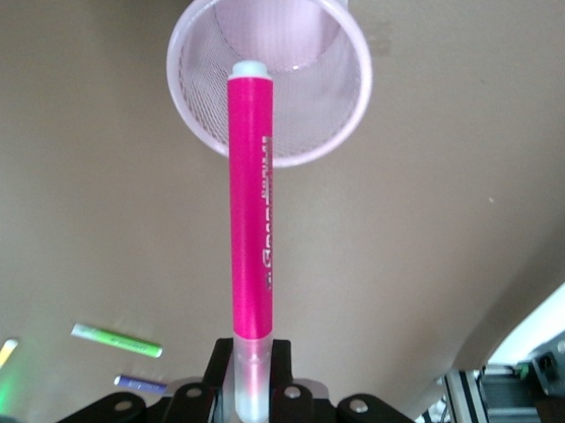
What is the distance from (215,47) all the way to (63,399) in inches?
32.23

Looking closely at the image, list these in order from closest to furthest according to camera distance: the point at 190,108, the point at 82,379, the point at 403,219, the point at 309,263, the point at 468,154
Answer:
the point at 190,108 < the point at 468,154 < the point at 403,219 < the point at 309,263 < the point at 82,379

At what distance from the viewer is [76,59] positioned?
0.853ft

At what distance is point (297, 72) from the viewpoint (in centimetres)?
24.6

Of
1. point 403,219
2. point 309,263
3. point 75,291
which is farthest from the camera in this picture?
point 75,291

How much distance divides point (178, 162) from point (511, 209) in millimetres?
298

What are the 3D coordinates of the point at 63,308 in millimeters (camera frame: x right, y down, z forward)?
(-290, 129, 512)

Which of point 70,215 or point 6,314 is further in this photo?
point 6,314

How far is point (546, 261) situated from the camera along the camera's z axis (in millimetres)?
412

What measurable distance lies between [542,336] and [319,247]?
376 millimetres

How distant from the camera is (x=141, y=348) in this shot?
0.58 m

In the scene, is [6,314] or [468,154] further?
[6,314]

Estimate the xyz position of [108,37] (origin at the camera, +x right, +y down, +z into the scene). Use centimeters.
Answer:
(-11.1, -11.1, 24.8)

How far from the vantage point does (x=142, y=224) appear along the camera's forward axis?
0.39 m

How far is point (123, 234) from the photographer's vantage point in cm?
39.9

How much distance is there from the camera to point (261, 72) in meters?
0.12

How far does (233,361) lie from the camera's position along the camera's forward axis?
0.493 ft

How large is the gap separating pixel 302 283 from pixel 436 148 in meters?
0.22

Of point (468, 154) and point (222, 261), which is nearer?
point (468, 154)

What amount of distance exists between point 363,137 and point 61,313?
18.37 inches

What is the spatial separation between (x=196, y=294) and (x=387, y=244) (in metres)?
0.24

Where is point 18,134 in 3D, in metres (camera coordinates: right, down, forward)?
(-0.211, -0.062, 0.309)

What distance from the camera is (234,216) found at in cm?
13.3
